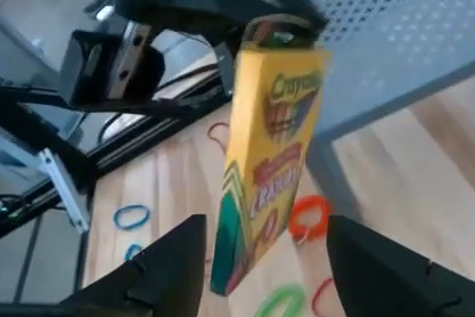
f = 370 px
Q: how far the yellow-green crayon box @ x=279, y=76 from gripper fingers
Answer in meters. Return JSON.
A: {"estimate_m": 0.045}
